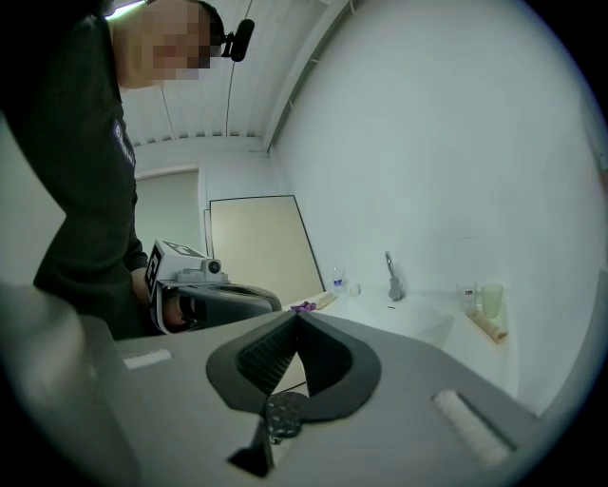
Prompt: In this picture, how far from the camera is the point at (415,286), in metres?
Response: 0.572 m

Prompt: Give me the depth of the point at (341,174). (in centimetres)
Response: 91.2 cm

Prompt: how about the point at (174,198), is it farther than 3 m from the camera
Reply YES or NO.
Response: NO

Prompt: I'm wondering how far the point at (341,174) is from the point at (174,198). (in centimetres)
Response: 201.3 cm

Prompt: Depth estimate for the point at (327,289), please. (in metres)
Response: 1.293 m

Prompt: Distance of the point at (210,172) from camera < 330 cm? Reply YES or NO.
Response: YES

